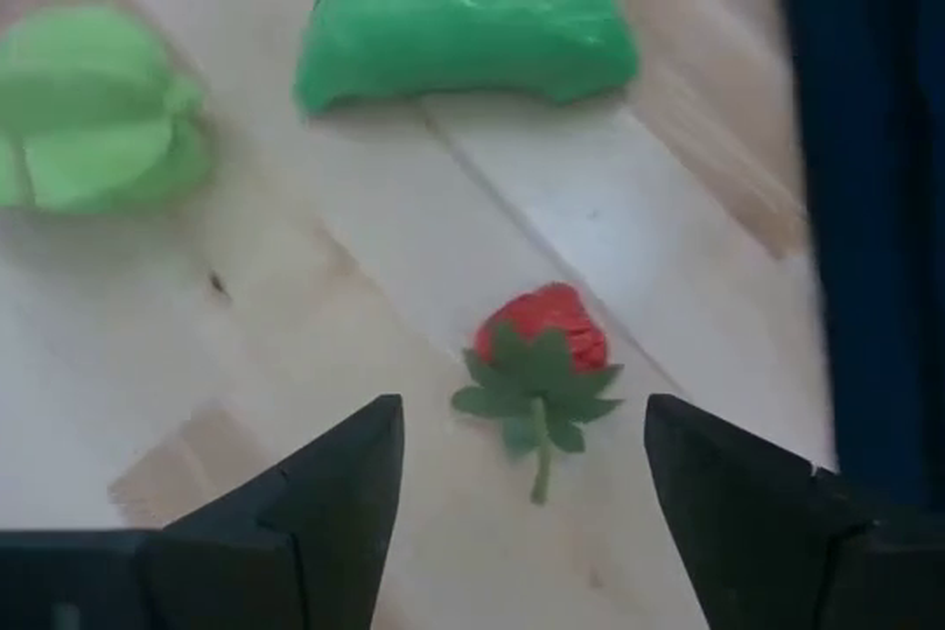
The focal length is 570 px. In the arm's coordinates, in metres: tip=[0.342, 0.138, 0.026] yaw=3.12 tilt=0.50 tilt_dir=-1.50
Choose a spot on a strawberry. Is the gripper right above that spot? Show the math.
Strawberry: pixel (538, 366)
Going straight down, the gripper lands at: (524, 413)
Error right in the picture ≈ 0.003 m
Error up in the picture ≈ 0.010 m
Picture right, in the arm's axes = (cos(yaw), sin(yaw)) = (cos(3.12), sin(3.12)) = (-1.000, 0.022)
Picture up, in the arm's axes = (-sin(yaw), cos(yaw)) = (-0.022, -1.000)
Move = error right × picture right + error up × picture up = 0.003 × (-1.000, 0.022) + 0.010 × (-0.022, -1.000) = (-0.003, -0.010) m
New position = tip + move = (0.342, 0.138) + (-0.003, -0.010) = (0.339, 0.128) m
Length of the move = √((-0.003)² + (-0.010)²) = 0.010 m
Lined up (within 0.02 m)? 0.010 < 0.02, so yes
